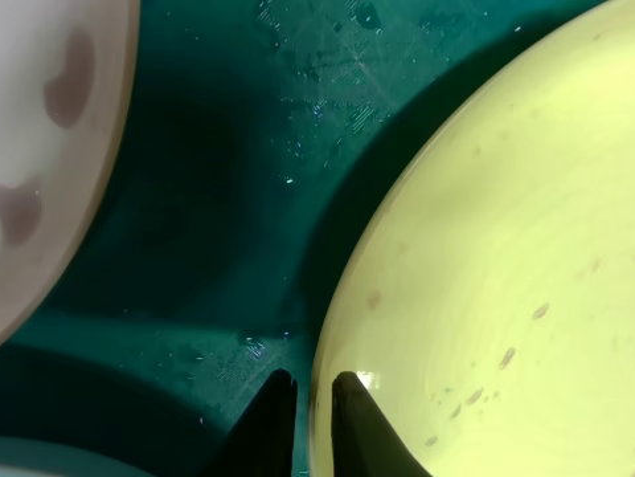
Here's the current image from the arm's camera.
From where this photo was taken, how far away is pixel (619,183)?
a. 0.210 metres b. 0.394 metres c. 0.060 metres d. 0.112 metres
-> d. 0.112 metres
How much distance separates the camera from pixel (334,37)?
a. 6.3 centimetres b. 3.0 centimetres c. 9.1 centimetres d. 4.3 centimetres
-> c. 9.1 centimetres
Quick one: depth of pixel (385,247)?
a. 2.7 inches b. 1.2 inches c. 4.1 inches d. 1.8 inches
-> c. 4.1 inches
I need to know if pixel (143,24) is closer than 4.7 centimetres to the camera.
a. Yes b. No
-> b. No
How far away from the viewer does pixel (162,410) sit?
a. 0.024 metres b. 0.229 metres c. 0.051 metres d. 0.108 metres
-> d. 0.108 metres
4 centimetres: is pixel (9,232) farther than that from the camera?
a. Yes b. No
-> a. Yes
